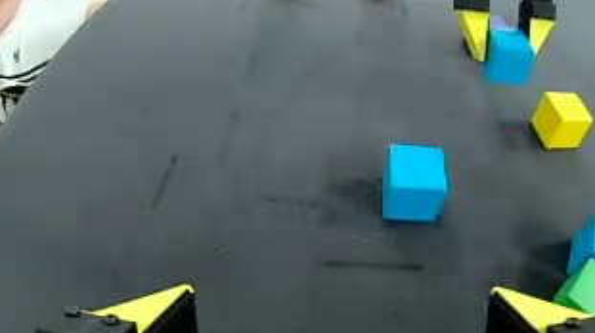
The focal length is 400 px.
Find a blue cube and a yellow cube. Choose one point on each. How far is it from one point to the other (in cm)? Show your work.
Blue cube: pixel (412, 194), depth: about 20.6 cm
Yellow cube: pixel (561, 119), depth: about 24.7 cm
Offset across the image: about 12.2 cm
Depth offset = 24.7 - 20.6 = 4.1 cm
Straight-line distance = sqrt(offset across the image^2 + depth offset^2) = sqrt(12.2^2 + 4.1^2) = 12.9 cm
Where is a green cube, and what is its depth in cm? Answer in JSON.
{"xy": [592, 289], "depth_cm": 16.1}
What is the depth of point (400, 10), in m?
0.394
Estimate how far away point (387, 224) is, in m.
0.220
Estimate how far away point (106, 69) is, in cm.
30.7
